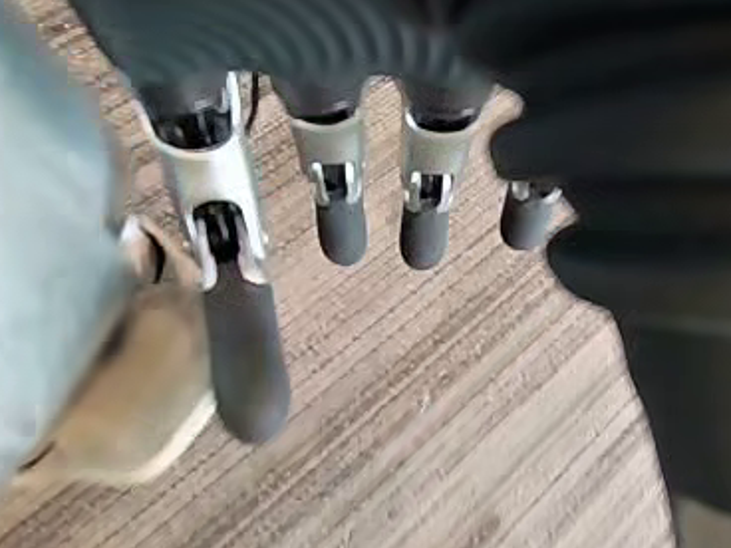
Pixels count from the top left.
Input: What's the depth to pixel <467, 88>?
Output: Around 10.7 cm.
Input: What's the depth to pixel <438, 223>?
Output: Around 17.2 cm.
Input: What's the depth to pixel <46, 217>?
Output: Around 12.7 cm.
